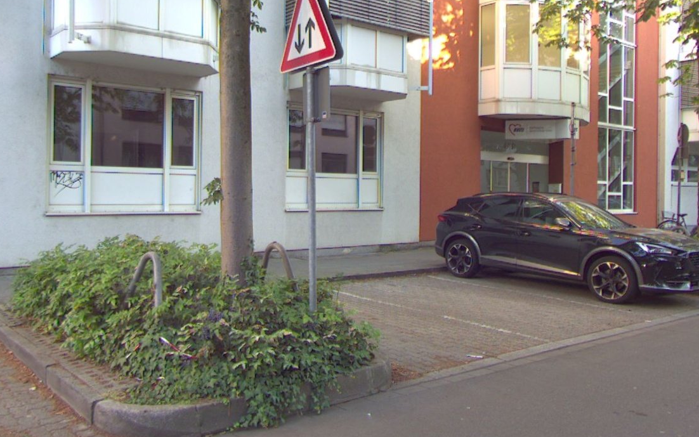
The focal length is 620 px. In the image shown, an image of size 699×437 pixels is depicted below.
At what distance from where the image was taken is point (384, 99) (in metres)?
14.4

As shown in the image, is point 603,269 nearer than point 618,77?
Yes

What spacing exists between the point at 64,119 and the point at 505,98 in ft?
35.8

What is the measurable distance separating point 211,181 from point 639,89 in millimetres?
22097

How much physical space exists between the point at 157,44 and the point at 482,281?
6.38 metres

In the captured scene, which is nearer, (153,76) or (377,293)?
(377,293)

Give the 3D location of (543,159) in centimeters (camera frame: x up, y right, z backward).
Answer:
(181, 605, -2034)

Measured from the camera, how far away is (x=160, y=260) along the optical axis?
553 centimetres

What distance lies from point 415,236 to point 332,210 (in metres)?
2.89

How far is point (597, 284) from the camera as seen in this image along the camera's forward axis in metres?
9.82

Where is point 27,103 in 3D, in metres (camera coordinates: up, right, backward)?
(1.69, -4.93, -9.04)

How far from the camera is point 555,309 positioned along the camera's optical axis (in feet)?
28.1

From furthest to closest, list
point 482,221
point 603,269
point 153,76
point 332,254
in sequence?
point 332,254
point 482,221
point 153,76
point 603,269

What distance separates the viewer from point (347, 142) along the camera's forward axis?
1627cm

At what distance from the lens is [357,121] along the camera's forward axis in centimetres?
1385

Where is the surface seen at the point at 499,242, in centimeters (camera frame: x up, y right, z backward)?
(-38, 251, -1094)

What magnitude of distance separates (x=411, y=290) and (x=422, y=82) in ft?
17.7

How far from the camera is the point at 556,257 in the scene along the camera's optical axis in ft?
33.9

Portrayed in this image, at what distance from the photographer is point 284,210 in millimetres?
12508

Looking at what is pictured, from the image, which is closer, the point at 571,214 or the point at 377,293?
the point at 377,293

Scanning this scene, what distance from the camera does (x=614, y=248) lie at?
9.66 meters

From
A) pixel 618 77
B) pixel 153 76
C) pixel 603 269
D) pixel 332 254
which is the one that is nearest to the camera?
pixel 603 269

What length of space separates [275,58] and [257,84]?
6.77 meters
